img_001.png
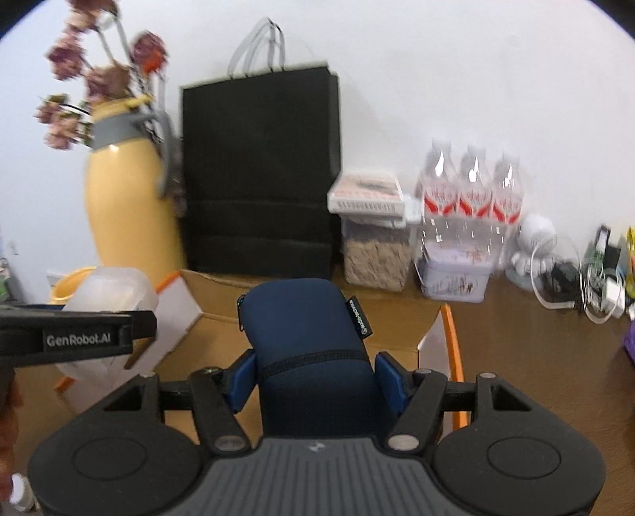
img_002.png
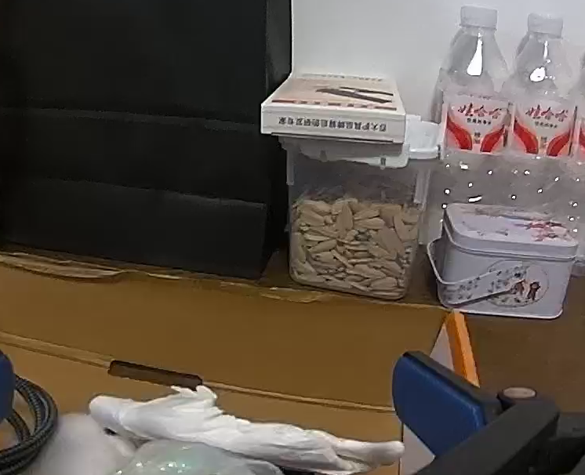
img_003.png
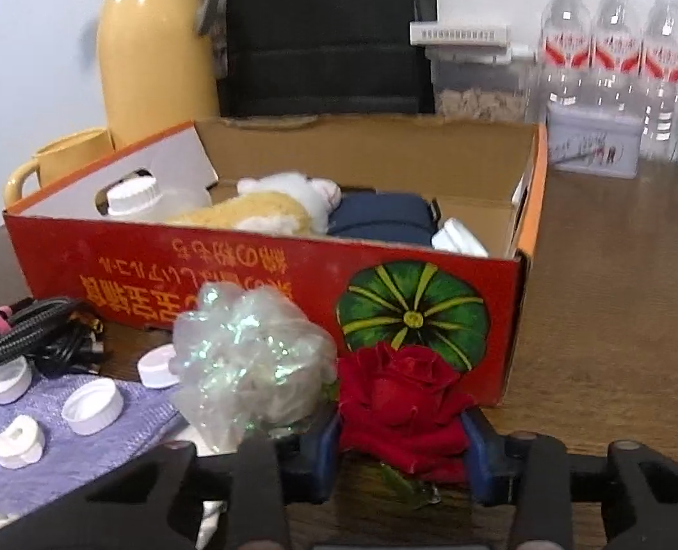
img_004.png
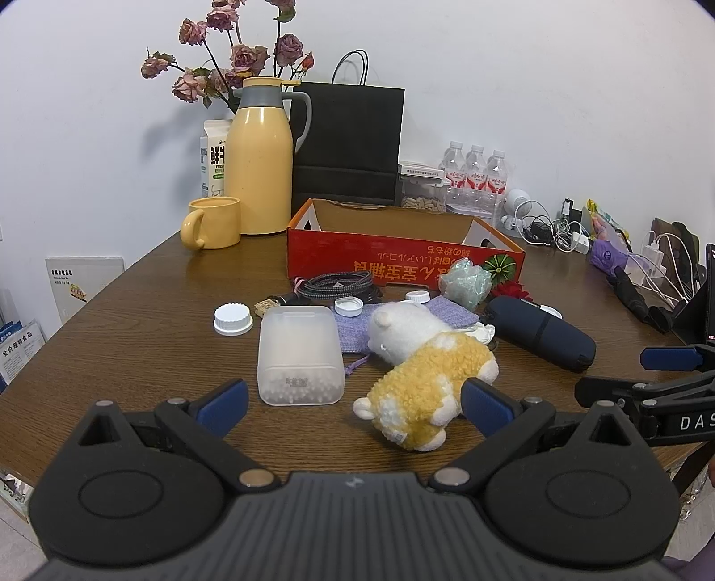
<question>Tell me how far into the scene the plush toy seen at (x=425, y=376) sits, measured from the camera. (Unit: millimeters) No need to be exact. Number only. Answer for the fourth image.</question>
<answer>202</answer>
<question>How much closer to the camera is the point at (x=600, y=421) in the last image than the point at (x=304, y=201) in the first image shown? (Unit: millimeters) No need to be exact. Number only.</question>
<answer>337</answer>
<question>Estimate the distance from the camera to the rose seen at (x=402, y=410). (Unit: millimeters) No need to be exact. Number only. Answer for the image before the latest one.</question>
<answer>123</answer>
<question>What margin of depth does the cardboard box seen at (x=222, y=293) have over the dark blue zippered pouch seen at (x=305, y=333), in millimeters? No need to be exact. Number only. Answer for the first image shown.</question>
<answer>214</answer>
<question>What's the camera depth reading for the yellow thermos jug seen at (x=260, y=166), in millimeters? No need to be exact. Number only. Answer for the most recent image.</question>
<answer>562</answer>
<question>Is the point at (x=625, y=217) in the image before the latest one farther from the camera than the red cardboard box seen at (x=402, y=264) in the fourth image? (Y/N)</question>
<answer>N.</answer>
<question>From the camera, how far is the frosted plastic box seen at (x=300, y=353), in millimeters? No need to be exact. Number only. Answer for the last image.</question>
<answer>241</answer>
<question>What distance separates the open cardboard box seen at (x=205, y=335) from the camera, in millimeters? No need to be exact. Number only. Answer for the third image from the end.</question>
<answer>319</answer>
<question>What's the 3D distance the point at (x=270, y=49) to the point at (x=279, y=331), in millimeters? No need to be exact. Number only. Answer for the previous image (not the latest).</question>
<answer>494</answer>
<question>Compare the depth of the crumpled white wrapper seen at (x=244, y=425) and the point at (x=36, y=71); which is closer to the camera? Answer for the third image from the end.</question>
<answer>crumpled white wrapper seen at (x=244, y=425)</answer>
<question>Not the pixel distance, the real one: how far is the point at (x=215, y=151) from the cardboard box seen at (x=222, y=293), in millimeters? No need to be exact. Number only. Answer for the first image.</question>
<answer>230</answer>
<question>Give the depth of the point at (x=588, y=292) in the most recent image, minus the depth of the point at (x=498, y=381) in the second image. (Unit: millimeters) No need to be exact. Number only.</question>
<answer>161</answer>
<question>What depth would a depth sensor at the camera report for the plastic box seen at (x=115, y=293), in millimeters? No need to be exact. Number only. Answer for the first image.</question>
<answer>166</answer>
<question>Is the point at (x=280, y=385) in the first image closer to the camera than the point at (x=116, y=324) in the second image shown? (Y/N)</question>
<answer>Y.</answer>
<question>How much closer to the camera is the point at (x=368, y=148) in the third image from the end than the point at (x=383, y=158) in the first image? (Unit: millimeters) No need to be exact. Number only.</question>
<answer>69</answer>
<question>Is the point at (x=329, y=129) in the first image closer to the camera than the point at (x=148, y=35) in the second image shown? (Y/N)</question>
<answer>Y.</answer>
